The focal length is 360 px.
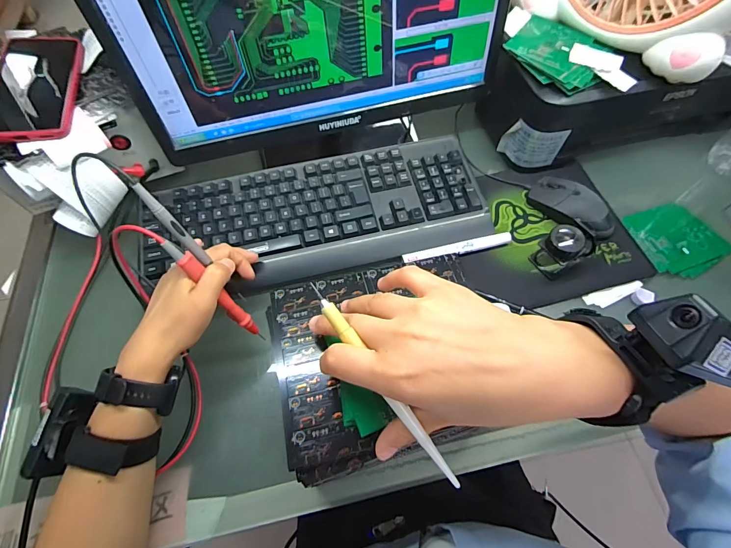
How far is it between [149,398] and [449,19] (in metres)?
0.497

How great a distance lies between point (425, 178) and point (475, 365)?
0.337 m

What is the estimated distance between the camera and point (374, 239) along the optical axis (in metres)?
0.449

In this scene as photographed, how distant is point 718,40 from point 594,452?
0.601m

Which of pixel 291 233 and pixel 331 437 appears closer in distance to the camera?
pixel 331 437

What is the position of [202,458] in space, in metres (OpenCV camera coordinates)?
(-0.161, 0.182, 0.355)

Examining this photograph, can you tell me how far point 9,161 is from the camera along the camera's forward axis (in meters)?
0.357

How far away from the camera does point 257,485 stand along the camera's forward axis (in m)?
0.349

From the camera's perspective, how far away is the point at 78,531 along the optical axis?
10.41 inches

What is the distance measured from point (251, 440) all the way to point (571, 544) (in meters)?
0.522

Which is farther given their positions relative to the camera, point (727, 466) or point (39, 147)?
point (39, 147)

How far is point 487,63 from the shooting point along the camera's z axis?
47.5 centimetres

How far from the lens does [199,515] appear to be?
1.095 ft

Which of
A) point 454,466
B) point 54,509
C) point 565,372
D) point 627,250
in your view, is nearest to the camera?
point 565,372

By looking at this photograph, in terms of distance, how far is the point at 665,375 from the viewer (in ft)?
0.593

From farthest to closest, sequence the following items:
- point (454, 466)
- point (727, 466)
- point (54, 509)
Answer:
point (454, 466) > point (54, 509) > point (727, 466)

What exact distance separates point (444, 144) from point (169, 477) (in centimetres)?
51.1

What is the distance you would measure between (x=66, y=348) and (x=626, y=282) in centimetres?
66.1

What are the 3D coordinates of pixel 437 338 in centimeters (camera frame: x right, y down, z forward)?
(4.0, 3.6, 20.2)

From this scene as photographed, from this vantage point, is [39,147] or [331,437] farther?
[39,147]

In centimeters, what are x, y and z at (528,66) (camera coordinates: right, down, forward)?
(19.6, -25.0, 43.5)

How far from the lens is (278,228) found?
0.443 metres

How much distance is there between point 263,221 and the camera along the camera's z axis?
1.461 ft
